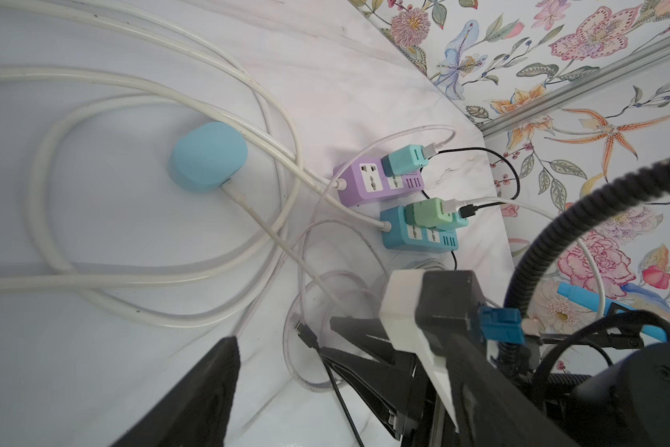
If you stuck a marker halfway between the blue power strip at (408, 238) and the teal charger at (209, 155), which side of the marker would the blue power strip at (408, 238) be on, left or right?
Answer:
Right
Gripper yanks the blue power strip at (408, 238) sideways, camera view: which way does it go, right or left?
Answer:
Left
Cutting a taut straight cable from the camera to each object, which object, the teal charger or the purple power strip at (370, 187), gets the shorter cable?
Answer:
The teal charger
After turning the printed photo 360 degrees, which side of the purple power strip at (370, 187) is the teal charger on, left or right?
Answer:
Left
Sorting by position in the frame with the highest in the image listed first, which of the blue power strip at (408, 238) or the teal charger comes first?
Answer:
The teal charger
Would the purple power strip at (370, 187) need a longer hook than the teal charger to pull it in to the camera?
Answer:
Yes
